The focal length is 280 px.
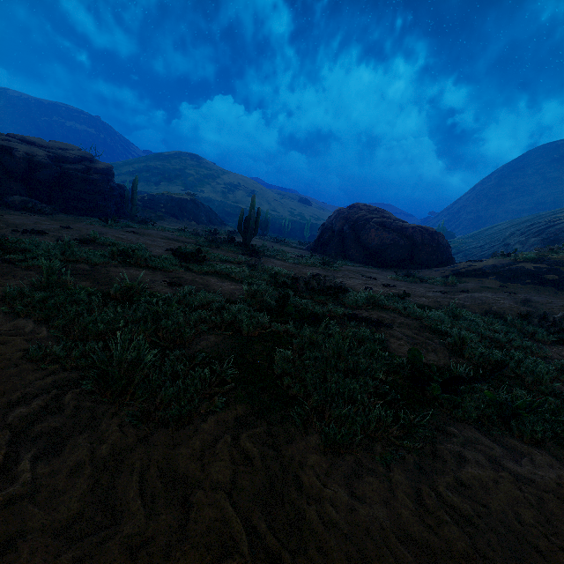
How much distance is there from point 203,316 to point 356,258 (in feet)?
59.0

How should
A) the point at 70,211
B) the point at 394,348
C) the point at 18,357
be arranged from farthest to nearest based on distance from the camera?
the point at 70,211, the point at 394,348, the point at 18,357

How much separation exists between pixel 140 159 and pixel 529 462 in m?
93.0

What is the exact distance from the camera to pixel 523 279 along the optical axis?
43.8 ft

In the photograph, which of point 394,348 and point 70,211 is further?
point 70,211

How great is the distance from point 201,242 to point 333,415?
1258 centimetres

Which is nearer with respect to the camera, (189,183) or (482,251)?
(482,251)

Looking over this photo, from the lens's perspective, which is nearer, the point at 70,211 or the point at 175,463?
the point at 175,463

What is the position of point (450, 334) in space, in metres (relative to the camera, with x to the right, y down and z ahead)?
(3.46, 1.07, 5.78)

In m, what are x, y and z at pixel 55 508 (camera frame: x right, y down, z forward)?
(-1.11, 1.12, 1.39)

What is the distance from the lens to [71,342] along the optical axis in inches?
107

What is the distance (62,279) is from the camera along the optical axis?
4461mm

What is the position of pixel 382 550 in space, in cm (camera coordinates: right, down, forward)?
(52, 139, 146)

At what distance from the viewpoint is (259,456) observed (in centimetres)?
192

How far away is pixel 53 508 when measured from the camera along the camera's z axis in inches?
54.7

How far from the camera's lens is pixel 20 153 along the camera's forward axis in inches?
653

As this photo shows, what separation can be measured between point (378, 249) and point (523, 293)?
8860 millimetres

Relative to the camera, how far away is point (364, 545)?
1.49 m

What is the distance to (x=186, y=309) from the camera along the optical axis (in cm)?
432

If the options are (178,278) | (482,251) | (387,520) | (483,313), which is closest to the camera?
(387,520)

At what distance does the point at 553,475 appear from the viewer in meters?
2.24

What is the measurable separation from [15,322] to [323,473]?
3.57 meters

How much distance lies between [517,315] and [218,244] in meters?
12.4
